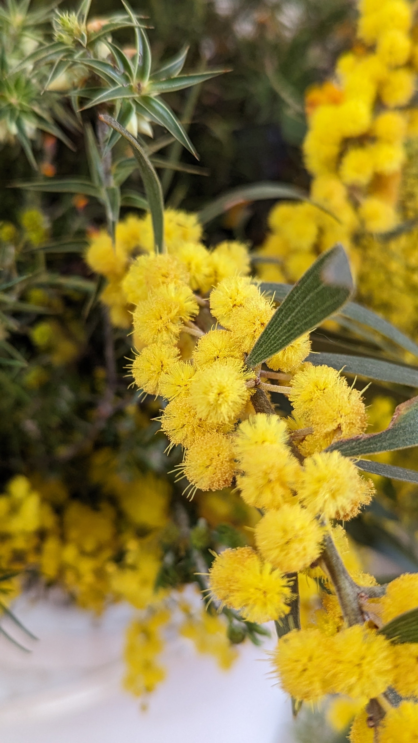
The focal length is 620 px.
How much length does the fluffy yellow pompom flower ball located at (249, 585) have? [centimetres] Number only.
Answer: 1.2
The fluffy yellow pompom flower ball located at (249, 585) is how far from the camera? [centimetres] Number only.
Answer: 7.9
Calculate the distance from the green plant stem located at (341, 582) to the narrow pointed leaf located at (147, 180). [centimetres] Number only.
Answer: 7.0
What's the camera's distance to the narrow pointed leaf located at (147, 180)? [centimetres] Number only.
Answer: 10.5
